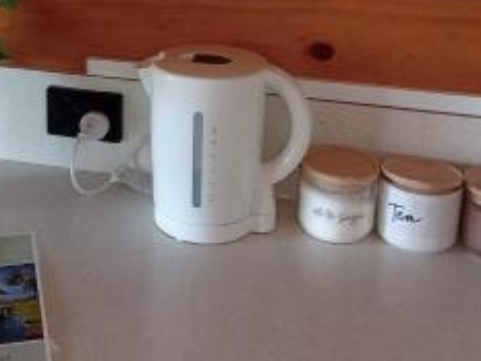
The camera is separated from the white canister with lid at <419, 204> by 109.8 cm.
The distance from the camera to the white electric kettle is 109.4 cm.
The spot at pixel <343, 237> has a depth from the camera of 112.8 cm.
The camera is separated from the spot at pixel <73, 237> by 114.5 cm.
Taking depth into account, the white electric kettle at <218, 142> and the white canister with lid at <419, 204> are 23.4 cm apart.
The spot at pixel <195, 108> lies at roughly 108.4 cm from the camera.
Taking depth into account, the spot at pixel <195, 108> and the spot at pixel <343, 237> are 23.0 cm apart.
The spot at pixel <187, 162> appears at a camera distance of 110.7 cm.
